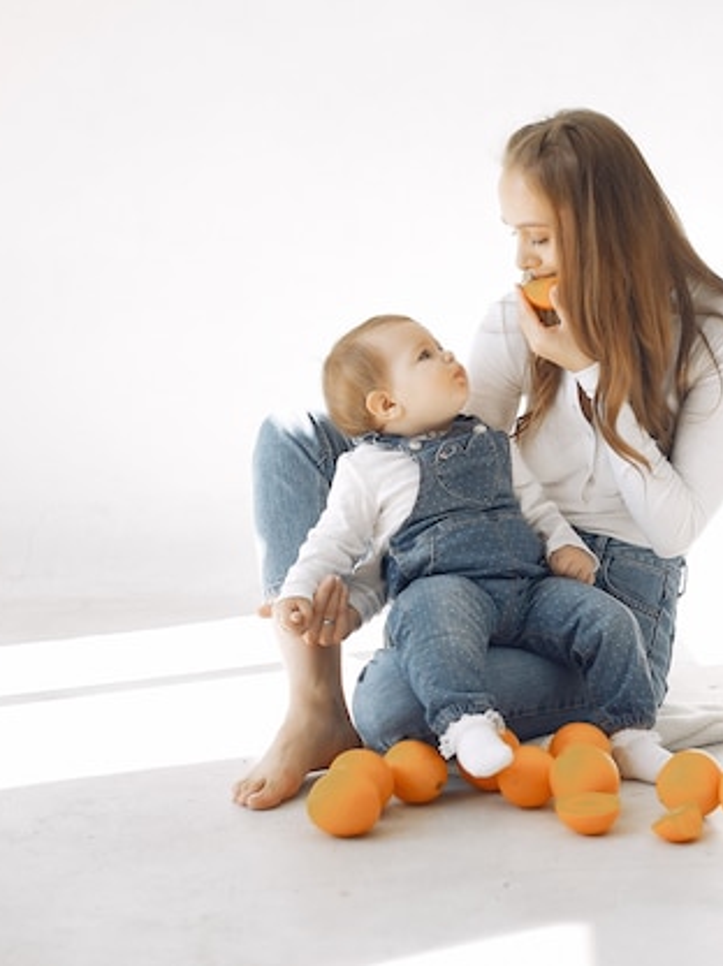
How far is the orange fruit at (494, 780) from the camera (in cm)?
223.0
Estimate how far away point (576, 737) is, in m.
2.238
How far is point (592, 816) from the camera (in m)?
2.010
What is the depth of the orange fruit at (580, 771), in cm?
207.6
